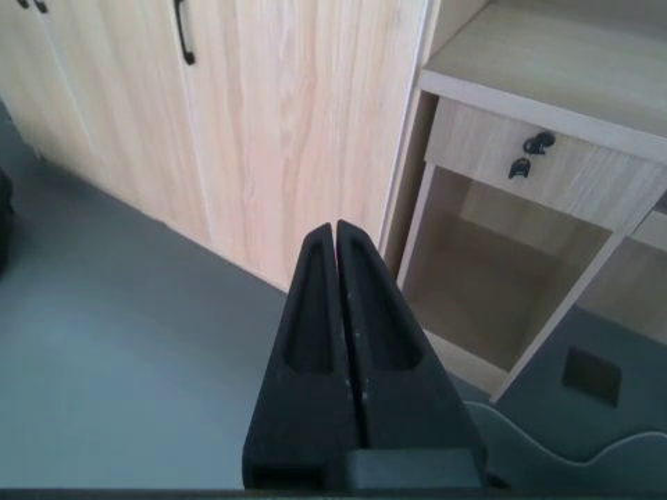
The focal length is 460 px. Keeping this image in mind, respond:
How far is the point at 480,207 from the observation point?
3.859 ft

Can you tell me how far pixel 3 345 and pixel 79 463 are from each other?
362mm

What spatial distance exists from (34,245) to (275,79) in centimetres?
88.2

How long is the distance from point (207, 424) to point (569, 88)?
0.845 metres

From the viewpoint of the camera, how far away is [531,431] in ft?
3.390

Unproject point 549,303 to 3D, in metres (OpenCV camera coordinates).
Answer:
(0.398, 0.100, 0.878)

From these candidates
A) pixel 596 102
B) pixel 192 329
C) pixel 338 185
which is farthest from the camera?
pixel 192 329

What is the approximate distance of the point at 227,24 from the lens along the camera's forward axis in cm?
68.9

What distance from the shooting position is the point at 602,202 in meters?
0.632

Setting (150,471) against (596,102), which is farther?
(150,471)

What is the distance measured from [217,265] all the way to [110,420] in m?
0.440

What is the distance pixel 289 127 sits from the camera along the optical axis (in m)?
0.763

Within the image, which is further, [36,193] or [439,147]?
[36,193]

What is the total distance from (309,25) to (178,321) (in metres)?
0.718

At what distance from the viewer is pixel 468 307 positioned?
3.484 ft

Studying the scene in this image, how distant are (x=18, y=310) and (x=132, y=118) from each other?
555mm

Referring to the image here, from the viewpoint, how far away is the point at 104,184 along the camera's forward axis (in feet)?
3.874

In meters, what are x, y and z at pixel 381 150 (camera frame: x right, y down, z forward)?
(0.073, -0.153, 0.715)

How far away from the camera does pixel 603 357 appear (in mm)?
1173

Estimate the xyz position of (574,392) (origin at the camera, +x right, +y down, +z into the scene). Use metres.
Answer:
(0.558, 0.333, 1.102)

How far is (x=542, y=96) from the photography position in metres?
0.584

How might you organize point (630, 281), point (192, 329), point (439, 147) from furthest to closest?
point (630, 281) > point (192, 329) > point (439, 147)

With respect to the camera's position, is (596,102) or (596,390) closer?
(596,102)
